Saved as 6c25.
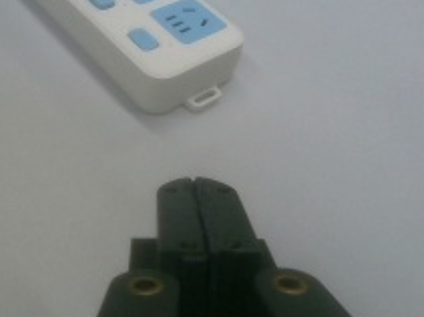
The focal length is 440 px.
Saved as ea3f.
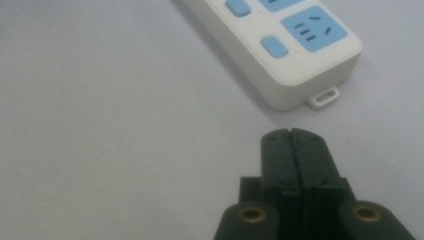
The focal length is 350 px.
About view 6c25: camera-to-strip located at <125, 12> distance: 254 millimetres
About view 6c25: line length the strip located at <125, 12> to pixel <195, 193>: 171 millimetres
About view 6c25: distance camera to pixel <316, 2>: 351 millimetres
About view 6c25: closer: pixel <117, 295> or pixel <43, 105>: pixel <117, 295>
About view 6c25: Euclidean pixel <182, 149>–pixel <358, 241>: 101 millimetres
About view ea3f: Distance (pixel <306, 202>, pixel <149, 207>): 133 millimetres
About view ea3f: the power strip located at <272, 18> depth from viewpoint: 233 millimetres
